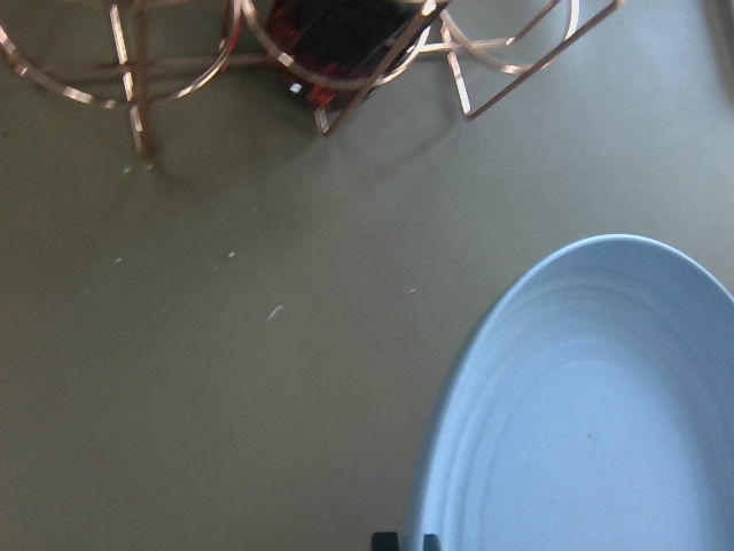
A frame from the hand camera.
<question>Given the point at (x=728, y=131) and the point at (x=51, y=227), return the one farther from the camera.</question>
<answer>point at (x=728, y=131)</answer>
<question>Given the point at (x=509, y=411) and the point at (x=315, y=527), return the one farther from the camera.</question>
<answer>point at (x=315, y=527)</answer>
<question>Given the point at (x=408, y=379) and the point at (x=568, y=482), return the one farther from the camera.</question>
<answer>point at (x=408, y=379)</answer>
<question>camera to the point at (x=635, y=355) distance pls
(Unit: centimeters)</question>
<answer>23.4</answer>
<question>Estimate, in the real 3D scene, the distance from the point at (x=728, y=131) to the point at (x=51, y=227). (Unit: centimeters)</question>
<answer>41.1</answer>
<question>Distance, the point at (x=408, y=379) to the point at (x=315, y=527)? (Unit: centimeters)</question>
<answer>7.8</answer>
